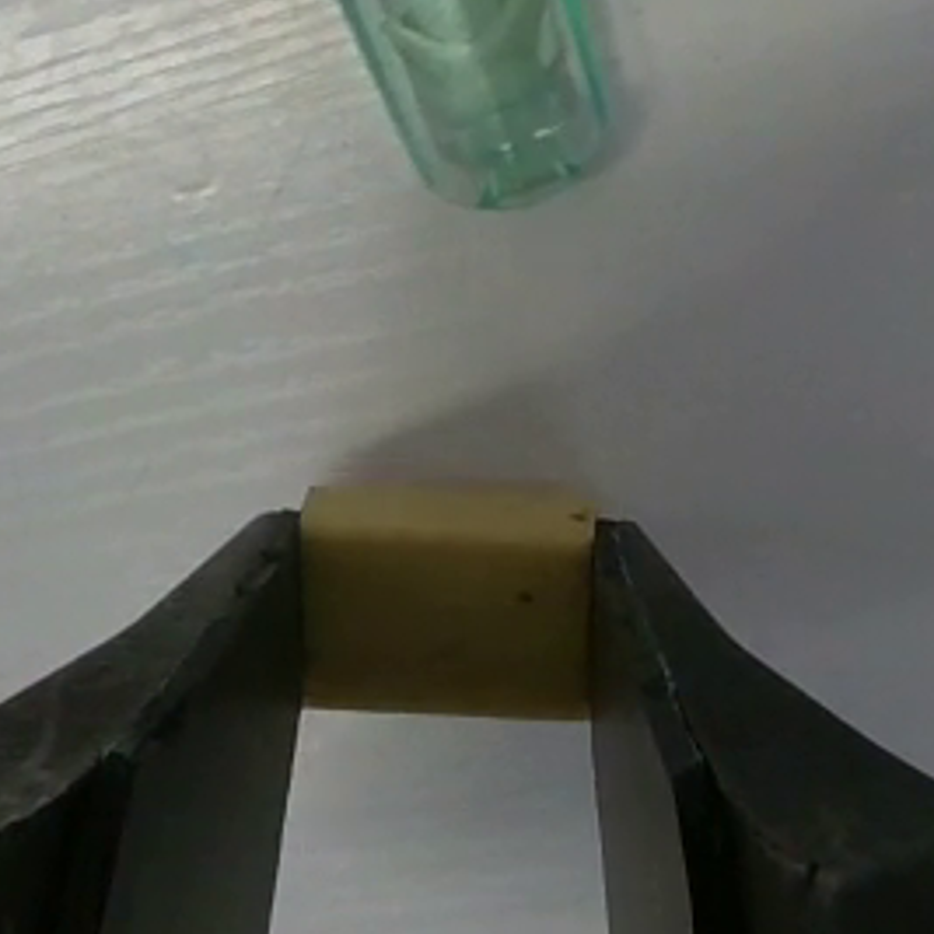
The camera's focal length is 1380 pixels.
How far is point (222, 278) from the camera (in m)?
0.153
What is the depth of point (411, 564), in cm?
14.1
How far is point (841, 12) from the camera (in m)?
0.138
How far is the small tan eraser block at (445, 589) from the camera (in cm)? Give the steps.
Real span ≈ 2.3 cm
Endpoints: (443, 711), (448, 491)
Span in pixels = √((448 - 443)² + (711 - 491)²) = 220 px
Depth = focal length · real span / span in pixels = 1380 · 2.3 / 220 = 14.4 cm
